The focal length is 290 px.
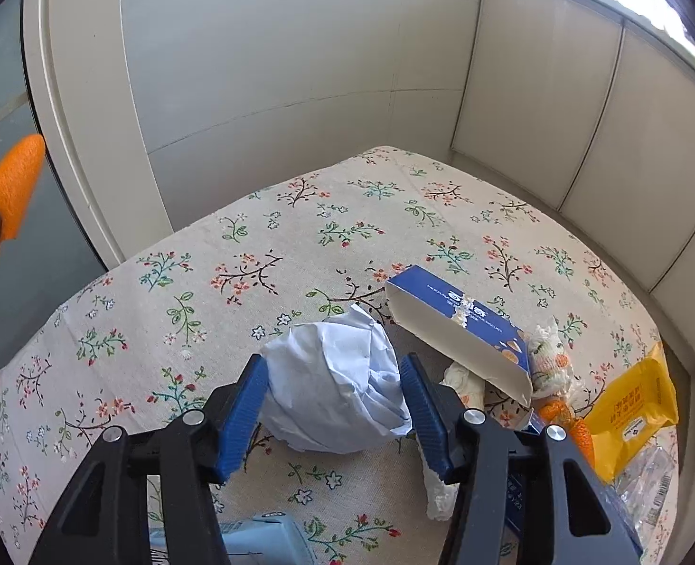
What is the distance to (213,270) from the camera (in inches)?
8.18

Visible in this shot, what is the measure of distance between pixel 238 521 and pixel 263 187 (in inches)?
17.84

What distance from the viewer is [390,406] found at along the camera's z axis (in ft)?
0.361

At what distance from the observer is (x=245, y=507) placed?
0.361ft

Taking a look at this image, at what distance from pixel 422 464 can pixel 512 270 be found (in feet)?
0.556

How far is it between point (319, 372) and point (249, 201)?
214 millimetres

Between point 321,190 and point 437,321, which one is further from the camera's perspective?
point 321,190

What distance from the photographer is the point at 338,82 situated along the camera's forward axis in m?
0.415

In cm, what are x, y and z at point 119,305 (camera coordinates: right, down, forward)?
(-17.4, 1.6, 17.4)

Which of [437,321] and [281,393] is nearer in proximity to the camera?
[281,393]

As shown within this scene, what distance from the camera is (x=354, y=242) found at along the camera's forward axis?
0.764 feet

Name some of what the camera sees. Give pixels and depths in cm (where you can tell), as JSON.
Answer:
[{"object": "yellow packet", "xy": [635, 401]}, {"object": "light blue carton", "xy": [268, 553]}, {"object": "crumpled white paper ball", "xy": [331, 349], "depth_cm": 11.2}, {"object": "open blue box", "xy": [458, 326], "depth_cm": 14.2}]

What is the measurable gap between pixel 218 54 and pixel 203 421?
0.390m

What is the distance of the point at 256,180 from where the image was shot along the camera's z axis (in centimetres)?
43.2

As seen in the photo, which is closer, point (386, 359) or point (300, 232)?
point (386, 359)

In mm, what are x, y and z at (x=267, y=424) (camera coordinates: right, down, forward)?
(-36, 65, 120)

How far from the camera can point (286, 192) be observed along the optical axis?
0.913 feet

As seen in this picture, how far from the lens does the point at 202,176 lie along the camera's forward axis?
0.358m
